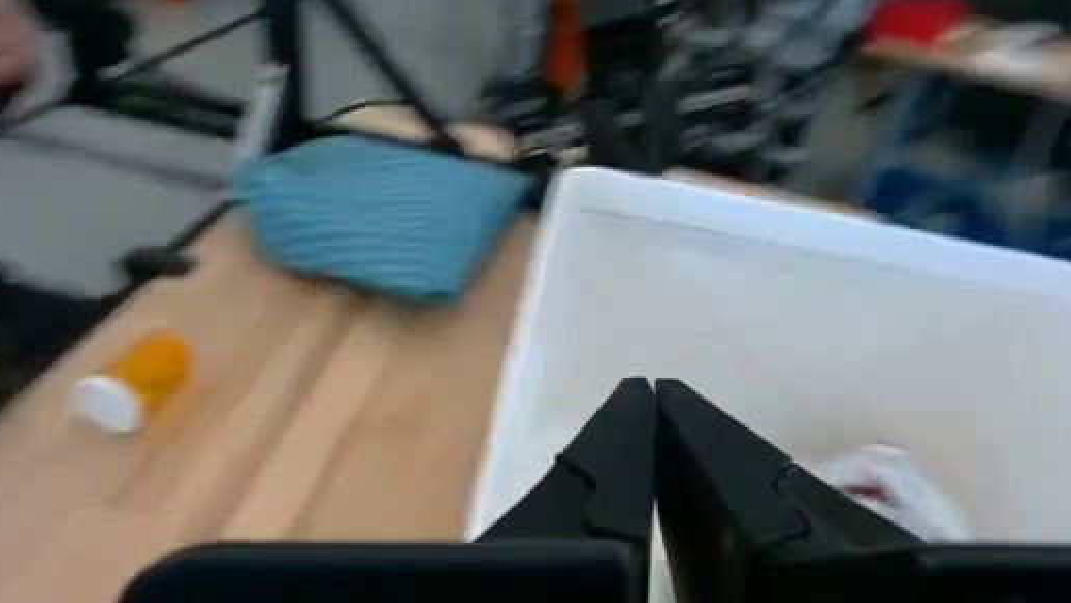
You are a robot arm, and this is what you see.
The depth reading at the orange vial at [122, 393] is 44 centimetres.
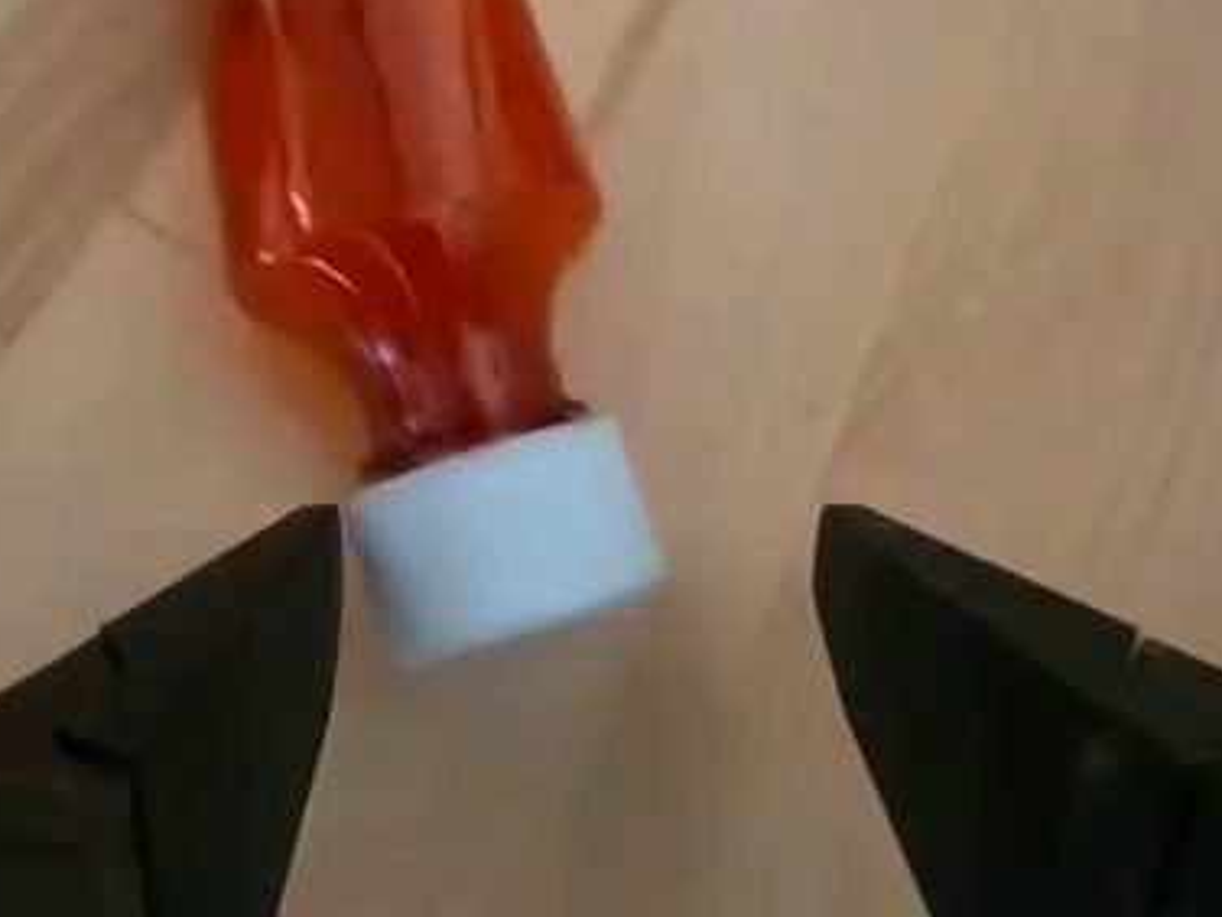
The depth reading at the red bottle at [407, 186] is 10 centimetres.
